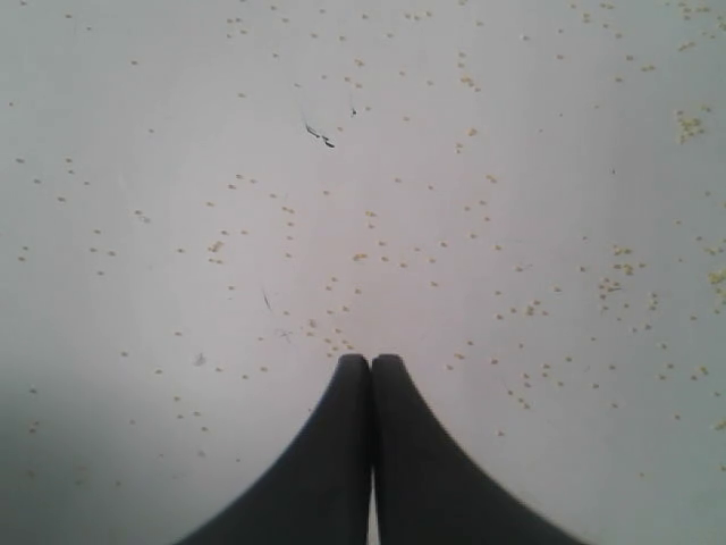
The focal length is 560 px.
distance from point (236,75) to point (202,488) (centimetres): 17
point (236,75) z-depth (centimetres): 23
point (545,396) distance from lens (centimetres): 22
